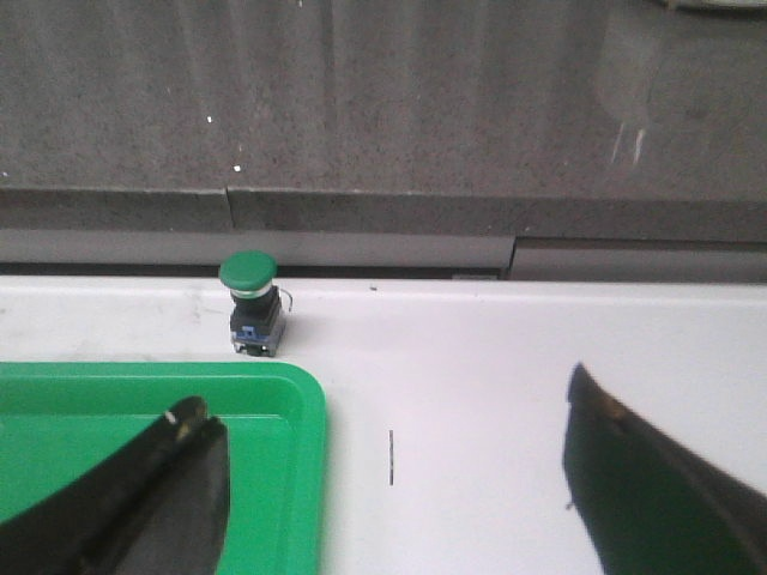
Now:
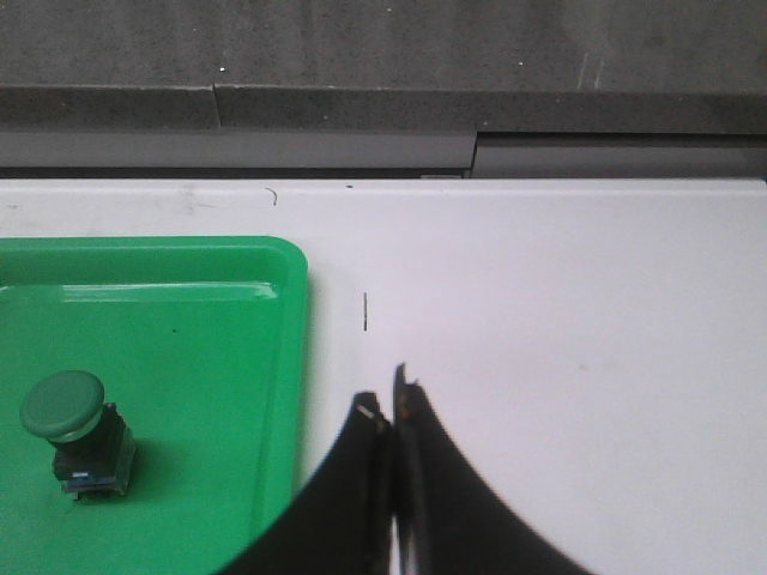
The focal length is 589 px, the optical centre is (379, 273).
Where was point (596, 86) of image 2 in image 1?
[654, 191]
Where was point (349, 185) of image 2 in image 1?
[373, 286]
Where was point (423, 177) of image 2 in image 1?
[455, 278]
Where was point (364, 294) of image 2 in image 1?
[390, 432]
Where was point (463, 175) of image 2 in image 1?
[499, 275]
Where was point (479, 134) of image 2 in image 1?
[520, 238]
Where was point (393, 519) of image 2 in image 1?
on the gripper
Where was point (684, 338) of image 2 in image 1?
hidden
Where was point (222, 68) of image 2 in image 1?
[237, 167]
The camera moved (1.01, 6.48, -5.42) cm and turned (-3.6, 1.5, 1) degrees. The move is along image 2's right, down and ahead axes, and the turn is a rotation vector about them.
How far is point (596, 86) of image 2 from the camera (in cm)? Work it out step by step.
Match in image 1: (654, 191)
Lens distortion: small
Corrected for the turn = (654, 191) rotated by (3.6, -1.5, -1) degrees = (637, 149)
Shift in y = 149 - 86 = 63 px
Pixels from centre = 149 - 273 = -124 px
Depth = (focal length × move down - pixels from centre × move ahead) / shift = (589 × 6.48 - (-124) × (-5.42)) / 63 = (3816.72 - 672.08) / 63 = 3144.64 / 63 = 49.9 cm
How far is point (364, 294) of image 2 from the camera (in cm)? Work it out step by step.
Match in image 1: (390, 432)
Lens distortion: small
Corrected for the turn = (390, 432) rotated by (3.6, -1.5, -1) degrees = (377, 393)
Shift in y = 393 - 294 = 99 px
Pixels from centre = 393 - 273 = 120 px
Depth = (focal length × move down - pixels from centre × move ahead) / shift = (589 × 6.48 - 120 × (-5.42)) / 99 = (3816.72 - (-650.4)) / 99 = 4467.12 / 99 = 45.1 cm
